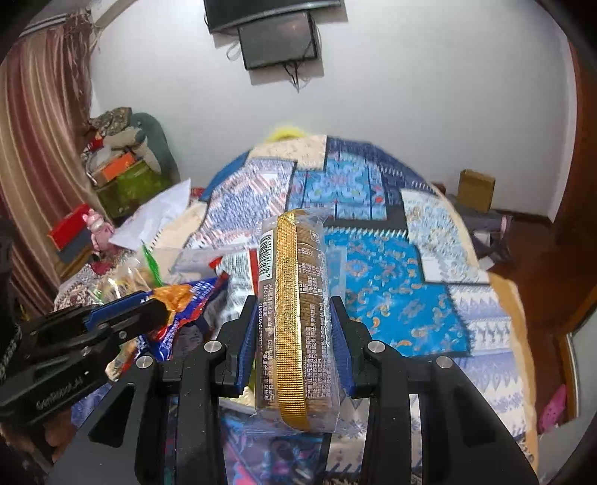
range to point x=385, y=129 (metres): 1.076
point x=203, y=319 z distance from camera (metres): 0.150
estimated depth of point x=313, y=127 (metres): 1.174
